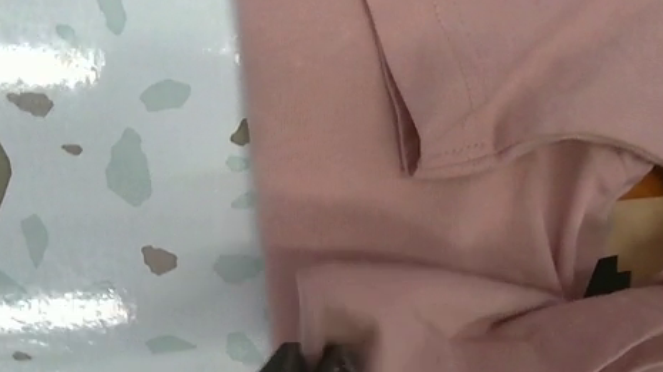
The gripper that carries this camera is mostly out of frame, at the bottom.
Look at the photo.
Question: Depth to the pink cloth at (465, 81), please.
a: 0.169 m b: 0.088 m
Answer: a

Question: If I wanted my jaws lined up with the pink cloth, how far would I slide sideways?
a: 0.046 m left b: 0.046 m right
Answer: b

